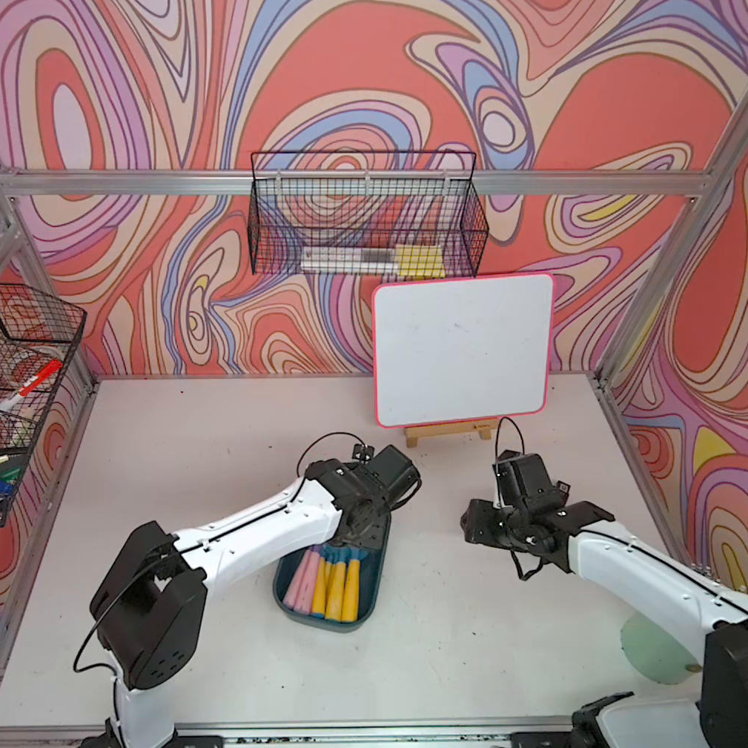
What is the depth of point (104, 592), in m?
0.50
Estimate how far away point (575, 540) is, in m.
0.60
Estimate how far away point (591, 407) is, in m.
1.20
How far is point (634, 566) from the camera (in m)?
0.54
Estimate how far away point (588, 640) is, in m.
0.86
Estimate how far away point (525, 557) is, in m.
0.96
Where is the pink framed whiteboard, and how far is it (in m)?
(462, 348), 1.026 m
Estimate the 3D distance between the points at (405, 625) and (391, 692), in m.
0.10
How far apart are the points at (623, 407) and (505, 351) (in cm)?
38.0
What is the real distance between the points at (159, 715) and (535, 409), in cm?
86.5
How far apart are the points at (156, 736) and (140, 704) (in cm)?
10.9
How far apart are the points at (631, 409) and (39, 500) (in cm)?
125.2
